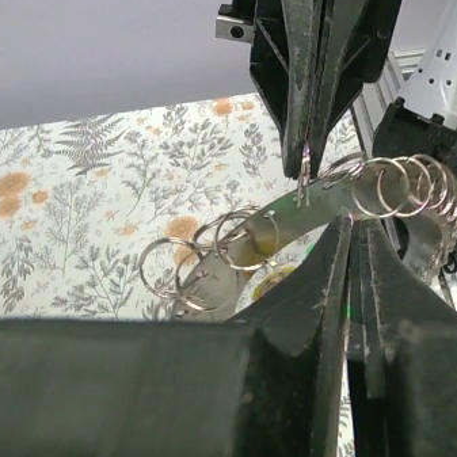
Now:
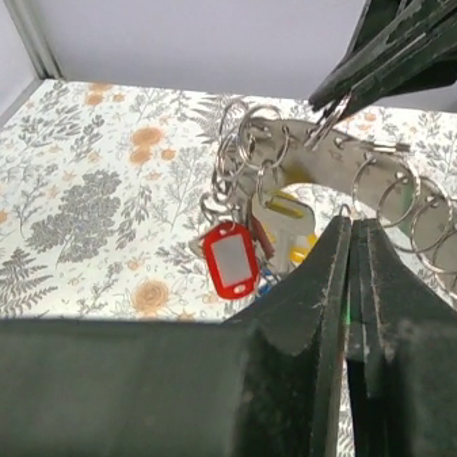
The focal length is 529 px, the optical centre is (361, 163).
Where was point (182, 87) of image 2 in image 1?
[38, 121]
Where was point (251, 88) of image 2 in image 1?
[116, 105]
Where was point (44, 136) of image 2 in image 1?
out of view
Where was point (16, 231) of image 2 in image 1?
out of view
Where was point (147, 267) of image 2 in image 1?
hidden
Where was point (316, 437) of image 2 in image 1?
on the gripper
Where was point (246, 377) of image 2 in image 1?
on the gripper
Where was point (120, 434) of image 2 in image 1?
on the gripper
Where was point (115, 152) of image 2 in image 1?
out of view
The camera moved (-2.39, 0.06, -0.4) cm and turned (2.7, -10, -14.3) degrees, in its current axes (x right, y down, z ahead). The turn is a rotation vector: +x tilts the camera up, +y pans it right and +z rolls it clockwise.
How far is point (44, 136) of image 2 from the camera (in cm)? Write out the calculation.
Match in image 1: out of view, so can't triangulate
Estimated depth ~ 78.0 cm
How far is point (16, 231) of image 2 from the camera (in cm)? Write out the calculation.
Match in image 1: out of view, so can't triangulate
Estimated depth ~ 65.2 cm
